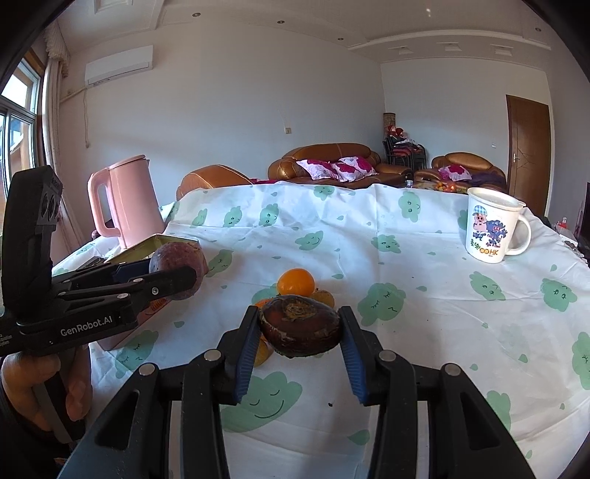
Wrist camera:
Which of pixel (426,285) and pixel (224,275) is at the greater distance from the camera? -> Pixel (224,275).
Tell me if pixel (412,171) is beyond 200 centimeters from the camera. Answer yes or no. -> Yes.
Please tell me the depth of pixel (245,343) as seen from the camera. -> 8.7 centimeters.
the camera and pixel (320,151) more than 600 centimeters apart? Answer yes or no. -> No.
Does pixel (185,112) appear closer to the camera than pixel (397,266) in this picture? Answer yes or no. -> No.
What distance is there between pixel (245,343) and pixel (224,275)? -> 22.9 centimeters.
